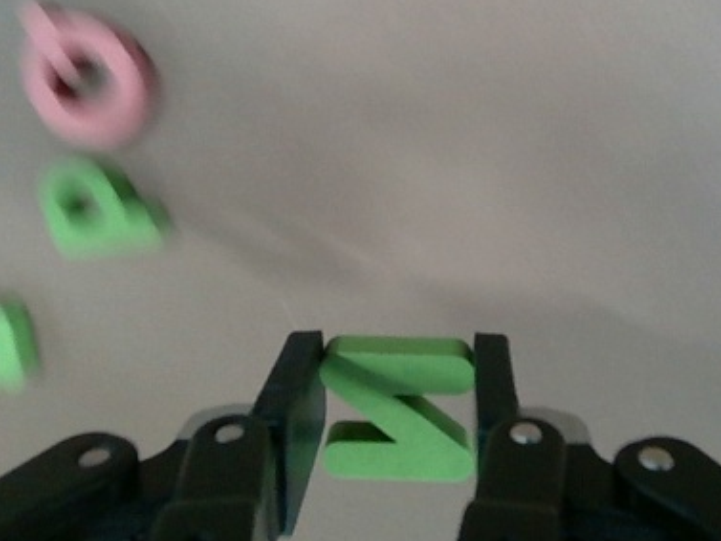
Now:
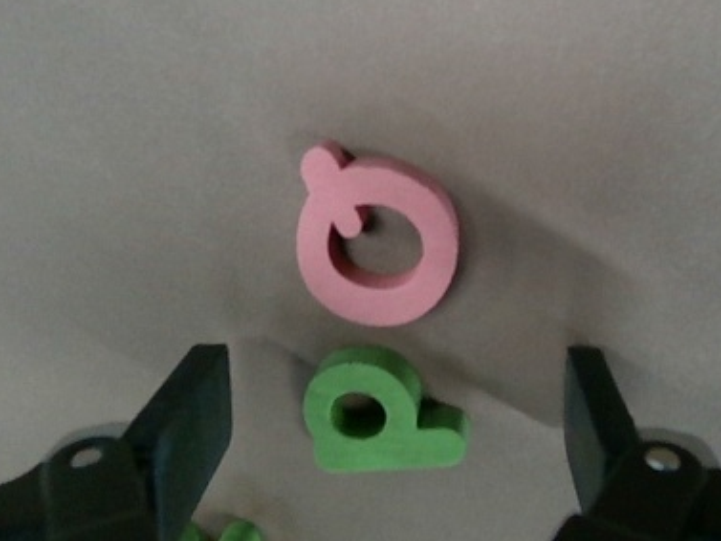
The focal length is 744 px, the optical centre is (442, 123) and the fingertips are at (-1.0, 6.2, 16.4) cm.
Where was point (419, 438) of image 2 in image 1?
[129, 230]
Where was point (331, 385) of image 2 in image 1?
[61, 187]
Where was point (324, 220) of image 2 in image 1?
[41, 59]
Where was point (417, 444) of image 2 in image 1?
[125, 232]
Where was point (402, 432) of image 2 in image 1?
[115, 224]
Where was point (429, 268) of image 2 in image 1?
[125, 105]
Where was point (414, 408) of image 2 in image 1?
[122, 208]
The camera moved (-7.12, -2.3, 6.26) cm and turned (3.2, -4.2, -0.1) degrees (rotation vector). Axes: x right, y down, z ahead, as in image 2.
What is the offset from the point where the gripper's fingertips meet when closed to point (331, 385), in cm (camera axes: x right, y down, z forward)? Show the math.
Same point in image 1: (61, 187)
Lens distortion: small
Corrected for the turn = (61, 187) rotated by (-3.2, 4.2, 0.1) degrees = (125, 226)
Disparity in x = 125 - 331 = -206 px
Pixels from centre = 125 - 442 = -317 px
Depth = (focal length * move right - pixels from centre * move ahead) / disparity = (744 * (-7.12) - (-317) * 6.26) / (-206) = (-5297.28 - (-1984.42)) / (-206) = -3312.86 / (-206) = 16.1 cm
Right of the camera = (x - centre x) * depth / focal length = (331 - 442) * 16.1 / 744 = -2.4 cm
Down from the camera = (y - centre y) * depth / focal length = (385 - 123) * 16.1 / 744 = 5.7 cm
Offset = (right, down, depth) - fingertips = (-2.4, 5.7, 16.1) - (-1.0, 6.2, 16.4) = (-1.4, -0.5, -0.3) cm
Between the fingers? yes
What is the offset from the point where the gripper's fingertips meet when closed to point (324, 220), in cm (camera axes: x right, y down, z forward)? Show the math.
Same point in image 1: (41, 59)
Lens distortion: small
Corrected for the turn = (41, 59) rotated by (-3.2, 4.2, 0.1) degrees = (110, 102)
Disparity in x = 110 - 324 = -214 px
Pixels from centre = 110 - 442 = -332 px
Depth = (focal length * move right - pixels from centre * move ahead) / disparity = (744 * (-7.12) - (-332) * 6.26) / (-214) = (-5297.28 - (-2078.32)) / (-214) = -3218.96 / (-214) = 15.0 cm
Right of the camera = (x - centre x) * depth / focal length = (324 - 442) * 15.0 / 744 = -2.4 cm
Down from the camera = (y - centre y) * depth / focal length = (220 - 123) * 15.0 / 744 = 2.0 cm
Offset = (right, down, depth) - fingertips = (-2.4, 2.0, 15.0) - (-1.0, 6.2, 16.4) = (-1.4, -4.2, -1.4) cm
Between the fingers? no
